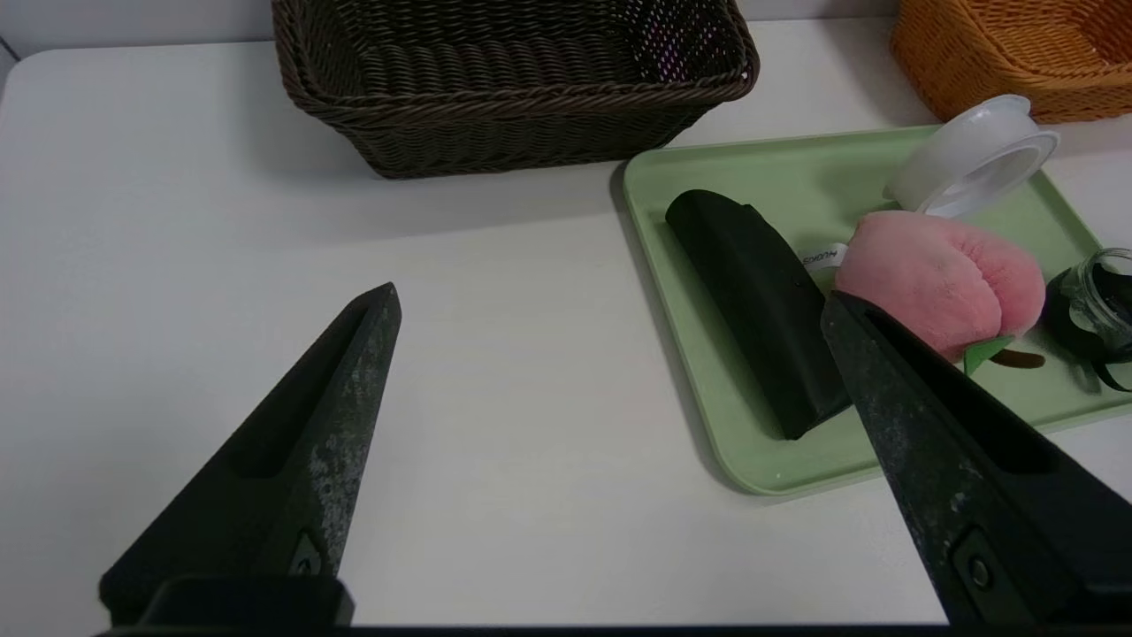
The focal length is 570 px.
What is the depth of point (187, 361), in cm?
33.7
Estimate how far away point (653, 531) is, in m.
0.325
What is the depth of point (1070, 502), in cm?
7.0
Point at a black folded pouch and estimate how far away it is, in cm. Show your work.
Location: (761, 301)
Edges: (708, 191), (831, 416)
Span in pixels = √((831 - 708)² + (416 - 191)²) = 256 px
Physical span ≈ 16.7 cm
Distance = focal length · physical span / span in pixels = 570 · 16.7 / 256 = 37.2 cm
